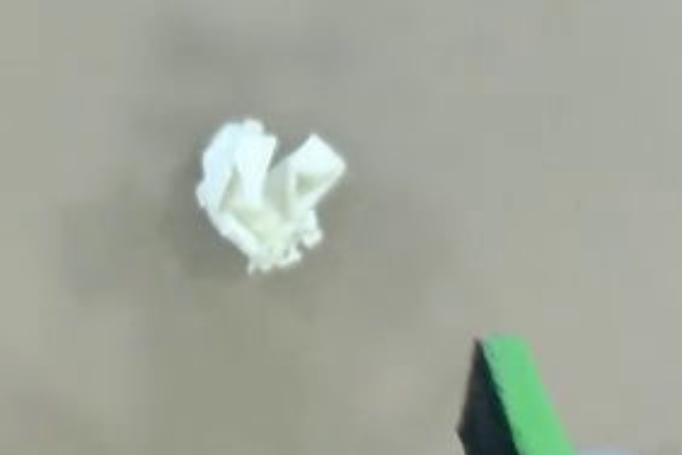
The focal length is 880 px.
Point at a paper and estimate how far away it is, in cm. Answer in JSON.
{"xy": [262, 204], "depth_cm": 38.9}
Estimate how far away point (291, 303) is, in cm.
40.9
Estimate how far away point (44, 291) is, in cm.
41.1
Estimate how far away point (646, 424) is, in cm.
40.5
